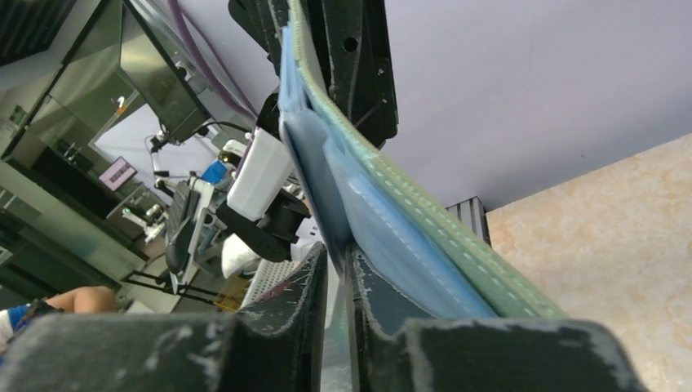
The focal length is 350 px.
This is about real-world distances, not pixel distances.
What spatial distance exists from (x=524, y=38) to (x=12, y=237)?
5.78 m

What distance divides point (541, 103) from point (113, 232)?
199.49 inches

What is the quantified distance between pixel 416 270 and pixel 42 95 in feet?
17.40

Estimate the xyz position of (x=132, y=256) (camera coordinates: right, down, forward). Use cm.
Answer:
(-278.1, 76.0, 455.6)

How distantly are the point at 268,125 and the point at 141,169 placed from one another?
11.654 feet

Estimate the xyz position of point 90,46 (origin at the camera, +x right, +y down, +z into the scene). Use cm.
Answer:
(-274.2, -162.0, 373.2)

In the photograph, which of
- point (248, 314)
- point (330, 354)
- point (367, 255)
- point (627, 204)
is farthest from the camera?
point (330, 354)

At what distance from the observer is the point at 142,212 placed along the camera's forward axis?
3082 mm

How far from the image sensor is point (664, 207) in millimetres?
503

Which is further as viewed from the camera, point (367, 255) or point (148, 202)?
point (148, 202)

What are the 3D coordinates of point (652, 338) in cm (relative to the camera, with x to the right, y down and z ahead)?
(35.8, 16.4, 40.8)

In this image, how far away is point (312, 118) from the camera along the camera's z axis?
10.1 centimetres

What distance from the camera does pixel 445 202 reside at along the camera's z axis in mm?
807

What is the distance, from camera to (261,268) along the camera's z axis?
3.186 ft

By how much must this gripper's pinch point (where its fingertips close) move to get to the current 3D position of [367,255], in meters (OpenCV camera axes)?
(0.011, -0.002, -0.034)

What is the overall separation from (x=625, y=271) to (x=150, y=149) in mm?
3719

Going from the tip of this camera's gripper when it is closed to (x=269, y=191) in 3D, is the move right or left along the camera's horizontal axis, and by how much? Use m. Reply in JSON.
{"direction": "left", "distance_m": 0.097}

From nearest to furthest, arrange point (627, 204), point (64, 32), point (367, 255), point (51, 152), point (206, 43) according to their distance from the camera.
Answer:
point (367, 255)
point (627, 204)
point (206, 43)
point (64, 32)
point (51, 152)

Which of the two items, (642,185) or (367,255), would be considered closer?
(367,255)

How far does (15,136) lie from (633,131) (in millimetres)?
5587

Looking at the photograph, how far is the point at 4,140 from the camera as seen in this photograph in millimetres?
4067

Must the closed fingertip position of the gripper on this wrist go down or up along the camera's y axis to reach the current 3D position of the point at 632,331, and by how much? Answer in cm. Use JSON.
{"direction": "down", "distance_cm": 14.1}

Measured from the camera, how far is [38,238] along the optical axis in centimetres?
436.3

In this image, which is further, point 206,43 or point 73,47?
point 73,47

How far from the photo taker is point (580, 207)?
591 mm

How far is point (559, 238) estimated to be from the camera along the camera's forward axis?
0.58 metres

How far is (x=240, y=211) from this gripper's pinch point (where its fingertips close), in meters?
0.37
